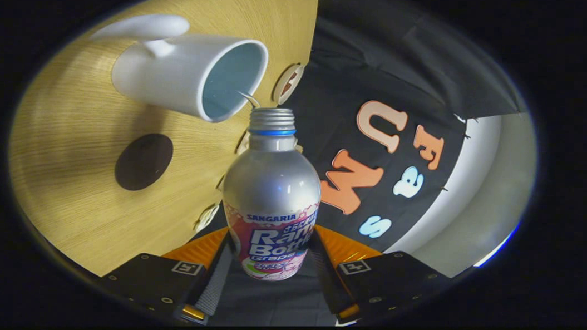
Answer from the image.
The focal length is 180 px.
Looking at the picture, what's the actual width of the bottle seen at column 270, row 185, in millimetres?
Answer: ~61 millimetres.
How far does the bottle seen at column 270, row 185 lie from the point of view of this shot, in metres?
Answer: ~0.096 metres.
